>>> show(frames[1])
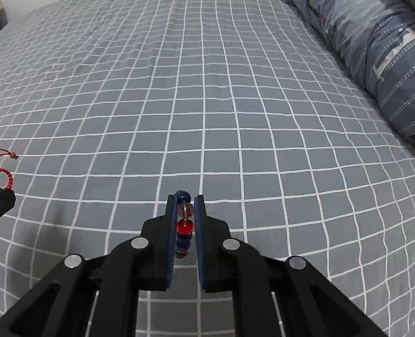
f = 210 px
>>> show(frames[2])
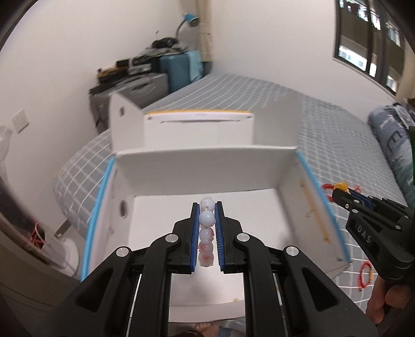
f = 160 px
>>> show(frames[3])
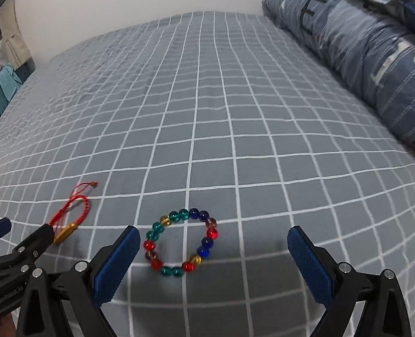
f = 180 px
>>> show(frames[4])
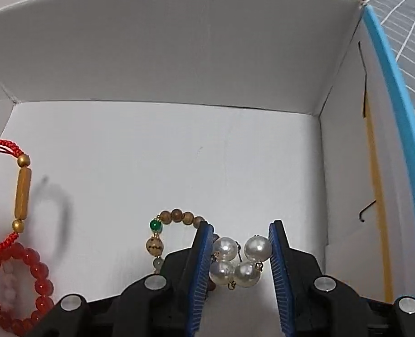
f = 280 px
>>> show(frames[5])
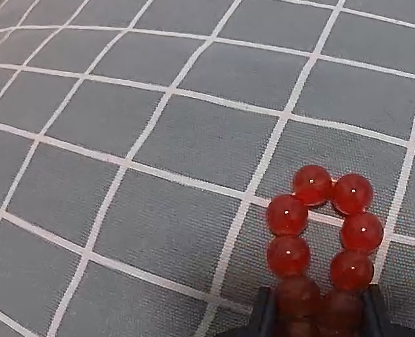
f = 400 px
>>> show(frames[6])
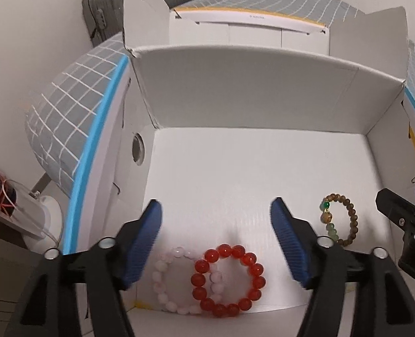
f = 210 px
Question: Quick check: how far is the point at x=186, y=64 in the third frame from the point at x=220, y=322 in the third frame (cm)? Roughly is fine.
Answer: 49cm

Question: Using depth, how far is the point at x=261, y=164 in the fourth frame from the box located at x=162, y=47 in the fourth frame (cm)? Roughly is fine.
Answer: 11cm

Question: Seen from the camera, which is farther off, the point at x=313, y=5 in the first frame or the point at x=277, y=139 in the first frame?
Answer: the point at x=313, y=5 in the first frame

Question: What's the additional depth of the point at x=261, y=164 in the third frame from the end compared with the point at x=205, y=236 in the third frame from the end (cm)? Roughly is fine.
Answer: 10cm

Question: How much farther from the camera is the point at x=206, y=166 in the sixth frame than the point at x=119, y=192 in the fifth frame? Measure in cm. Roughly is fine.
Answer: 9cm

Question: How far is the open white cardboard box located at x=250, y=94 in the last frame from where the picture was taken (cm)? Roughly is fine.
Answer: 21cm

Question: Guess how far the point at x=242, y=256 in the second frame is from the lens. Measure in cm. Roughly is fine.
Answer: 7cm

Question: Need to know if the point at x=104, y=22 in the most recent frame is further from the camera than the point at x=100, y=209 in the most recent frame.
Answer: yes

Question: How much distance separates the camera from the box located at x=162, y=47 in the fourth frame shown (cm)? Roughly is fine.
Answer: 19cm

